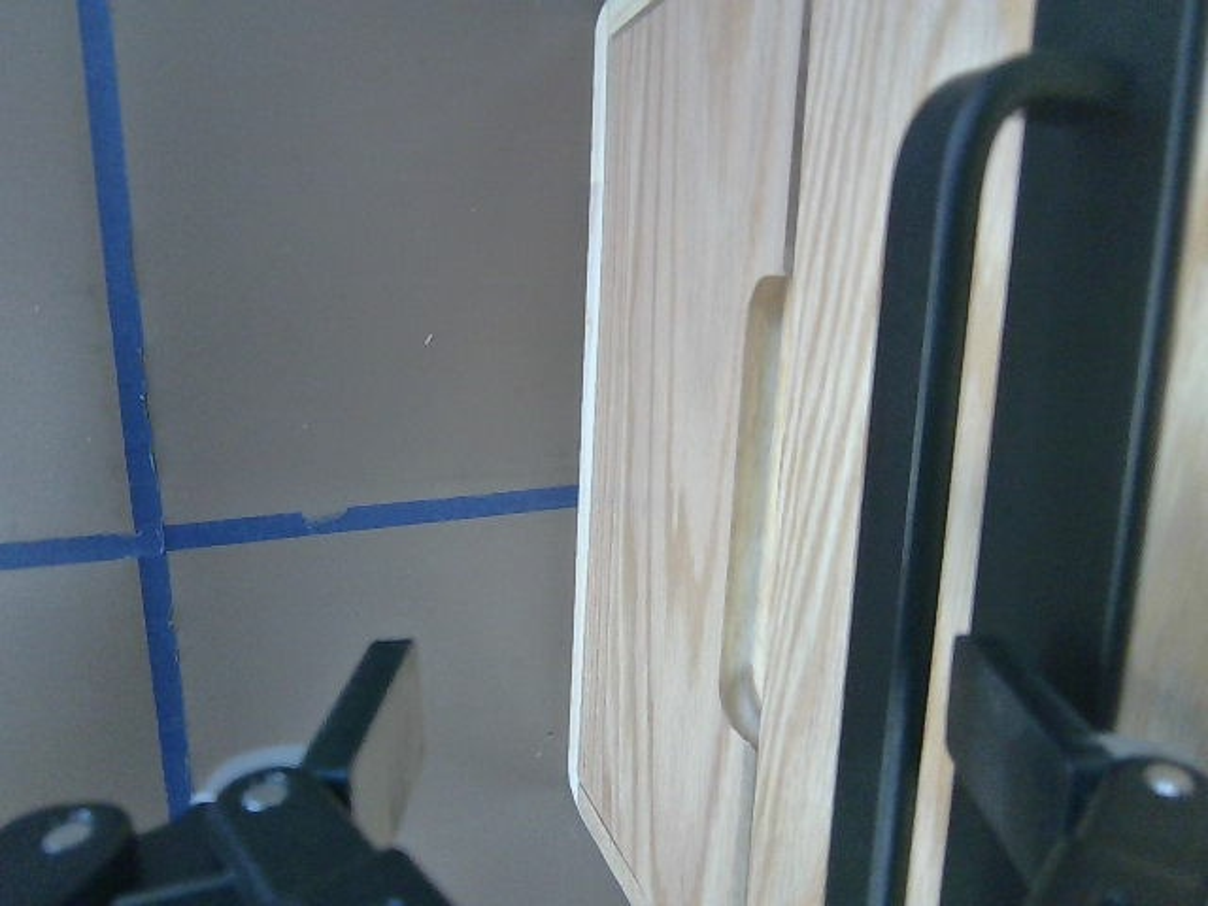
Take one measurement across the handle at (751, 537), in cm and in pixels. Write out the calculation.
Physical size ≈ 12.3 cm
Opposite edges: (737, 732), (770, 276)
Apparent size = √((770 - 737)² + (732 - 276)²) = 457 px
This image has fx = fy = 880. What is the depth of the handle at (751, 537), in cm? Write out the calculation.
Distance = focal length · physical size / apparent size = 880 · 12.3 / 457 = 23.7 cm
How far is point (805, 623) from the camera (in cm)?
20.6
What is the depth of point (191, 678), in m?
0.340
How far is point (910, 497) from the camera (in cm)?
12.5
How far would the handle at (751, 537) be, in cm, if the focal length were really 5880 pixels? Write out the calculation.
Distance = focal length · physical size / apparent size = 5880 · 12.3 / 457 = 158.3 cm
